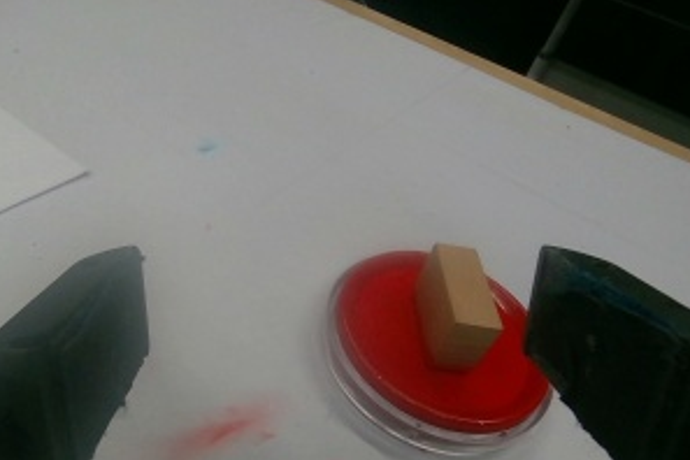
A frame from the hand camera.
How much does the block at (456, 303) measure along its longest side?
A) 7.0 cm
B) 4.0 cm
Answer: B
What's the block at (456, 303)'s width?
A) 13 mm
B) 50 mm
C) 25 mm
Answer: C
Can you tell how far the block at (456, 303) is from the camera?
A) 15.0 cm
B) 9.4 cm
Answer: A
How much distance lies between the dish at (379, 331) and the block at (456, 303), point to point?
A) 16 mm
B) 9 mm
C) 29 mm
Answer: C
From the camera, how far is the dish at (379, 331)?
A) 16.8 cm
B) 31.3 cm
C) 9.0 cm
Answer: A
